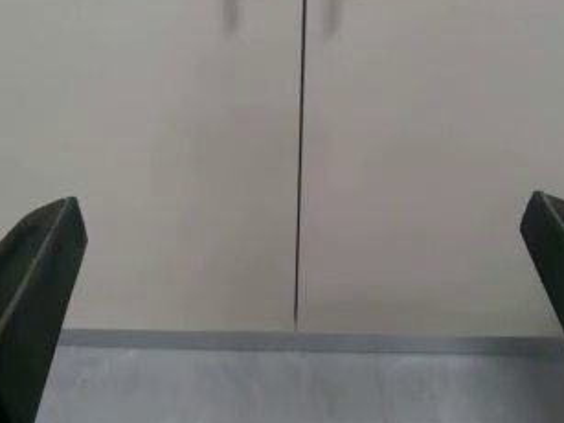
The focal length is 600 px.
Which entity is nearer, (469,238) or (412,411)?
(469,238)

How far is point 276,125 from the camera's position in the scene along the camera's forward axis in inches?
21.78

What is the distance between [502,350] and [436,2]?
557mm

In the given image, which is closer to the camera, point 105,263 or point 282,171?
point 282,171

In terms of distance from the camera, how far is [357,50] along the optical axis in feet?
1.65

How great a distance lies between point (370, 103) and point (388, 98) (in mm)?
16

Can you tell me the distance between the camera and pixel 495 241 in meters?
0.65

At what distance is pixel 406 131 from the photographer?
21.79 inches

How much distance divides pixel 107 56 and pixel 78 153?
11.3cm

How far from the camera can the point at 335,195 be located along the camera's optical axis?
60.6cm

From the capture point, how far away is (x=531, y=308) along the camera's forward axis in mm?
713

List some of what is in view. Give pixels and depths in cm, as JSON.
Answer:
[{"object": "cupboard doors", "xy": [504, 124], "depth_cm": 54.7}]

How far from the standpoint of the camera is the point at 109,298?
2.357 ft

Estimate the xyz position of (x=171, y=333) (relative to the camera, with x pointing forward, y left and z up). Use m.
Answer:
(0.824, 0.154, -0.169)

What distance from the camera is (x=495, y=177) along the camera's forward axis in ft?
1.93

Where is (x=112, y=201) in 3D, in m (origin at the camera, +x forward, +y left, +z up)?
(0.616, 0.174, 0.010)

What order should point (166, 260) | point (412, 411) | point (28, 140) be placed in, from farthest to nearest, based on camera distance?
1. point (412, 411)
2. point (166, 260)
3. point (28, 140)

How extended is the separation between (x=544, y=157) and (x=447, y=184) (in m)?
0.09
